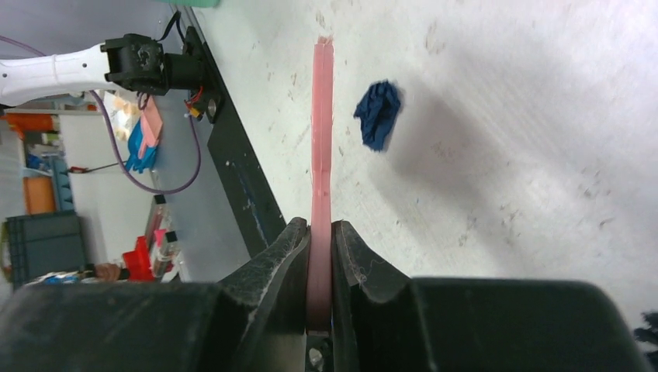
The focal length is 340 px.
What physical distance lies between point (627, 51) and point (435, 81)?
0.390 ft

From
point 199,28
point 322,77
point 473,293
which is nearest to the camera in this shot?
point 473,293

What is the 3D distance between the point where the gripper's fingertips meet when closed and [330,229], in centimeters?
2.4

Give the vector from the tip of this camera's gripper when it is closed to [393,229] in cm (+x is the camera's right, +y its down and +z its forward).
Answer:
(6.8, 2.4, 17.6)

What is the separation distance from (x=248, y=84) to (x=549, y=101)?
0.410 m

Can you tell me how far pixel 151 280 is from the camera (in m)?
1.083

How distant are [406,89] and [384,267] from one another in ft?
0.784

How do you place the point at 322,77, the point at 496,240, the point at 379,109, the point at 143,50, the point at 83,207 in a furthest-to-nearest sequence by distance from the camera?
the point at 83,207 > the point at 143,50 > the point at 379,109 > the point at 496,240 > the point at 322,77

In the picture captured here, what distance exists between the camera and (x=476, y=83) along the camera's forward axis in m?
0.248

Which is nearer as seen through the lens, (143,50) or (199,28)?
(143,50)

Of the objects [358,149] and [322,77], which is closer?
[322,77]

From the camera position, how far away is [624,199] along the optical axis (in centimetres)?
19.1

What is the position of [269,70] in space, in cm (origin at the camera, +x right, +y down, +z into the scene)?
(-7.8, -15.8, 46.2)

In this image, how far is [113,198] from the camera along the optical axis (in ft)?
8.083

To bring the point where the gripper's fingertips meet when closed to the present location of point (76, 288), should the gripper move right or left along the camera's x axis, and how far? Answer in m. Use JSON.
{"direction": "left", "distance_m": 0.021}

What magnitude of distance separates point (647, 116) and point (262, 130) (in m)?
0.417

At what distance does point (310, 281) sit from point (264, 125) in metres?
0.404

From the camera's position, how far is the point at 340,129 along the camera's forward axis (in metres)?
0.367

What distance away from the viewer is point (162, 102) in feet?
2.857

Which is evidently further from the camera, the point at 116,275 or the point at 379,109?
the point at 116,275

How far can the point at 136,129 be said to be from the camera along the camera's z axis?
1009mm

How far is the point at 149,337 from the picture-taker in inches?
1.14

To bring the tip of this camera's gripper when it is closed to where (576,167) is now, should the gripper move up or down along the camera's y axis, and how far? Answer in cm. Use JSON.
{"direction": "up", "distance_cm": 3.0}

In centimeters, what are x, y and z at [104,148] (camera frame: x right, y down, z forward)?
(-183.0, -30.6, 274.8)

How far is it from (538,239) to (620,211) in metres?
0.049

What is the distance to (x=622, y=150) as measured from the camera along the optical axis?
0.189m

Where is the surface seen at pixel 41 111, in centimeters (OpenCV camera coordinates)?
(-242.9, -63.4, 283.4)
